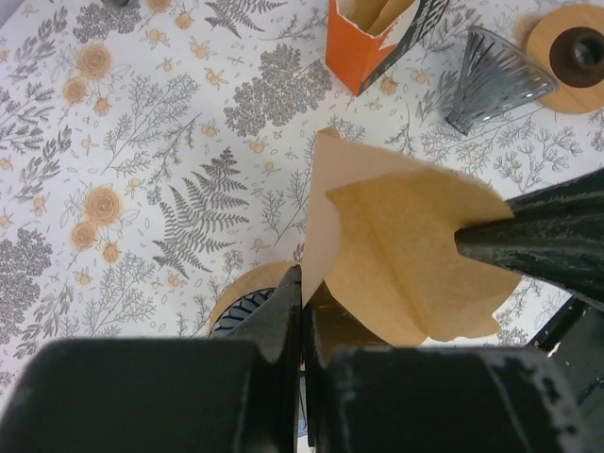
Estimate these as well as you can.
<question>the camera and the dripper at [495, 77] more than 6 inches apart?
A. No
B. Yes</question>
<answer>B</answer>
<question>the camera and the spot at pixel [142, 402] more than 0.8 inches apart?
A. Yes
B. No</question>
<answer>A</answer>
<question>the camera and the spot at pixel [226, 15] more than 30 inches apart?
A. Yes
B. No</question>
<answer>B</answer>
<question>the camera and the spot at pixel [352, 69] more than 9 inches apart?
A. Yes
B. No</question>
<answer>A</answer>
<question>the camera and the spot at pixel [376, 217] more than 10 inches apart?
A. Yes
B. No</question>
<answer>B</answer>
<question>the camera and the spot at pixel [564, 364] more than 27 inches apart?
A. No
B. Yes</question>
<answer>A</answer>
